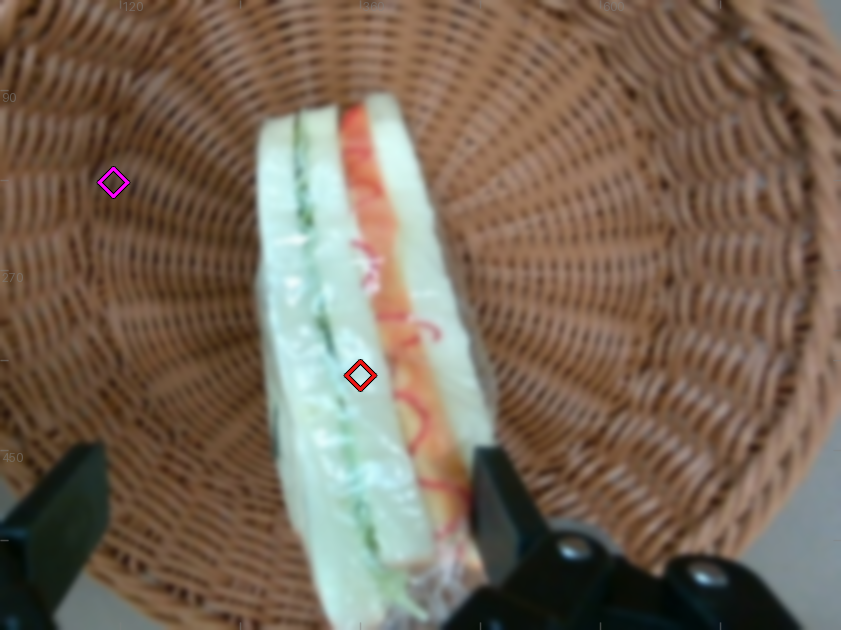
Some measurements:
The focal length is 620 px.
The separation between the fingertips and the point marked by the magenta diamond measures 5.3 inches.
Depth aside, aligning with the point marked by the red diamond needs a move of 0.7 inches to the right and 0.9 inches up.
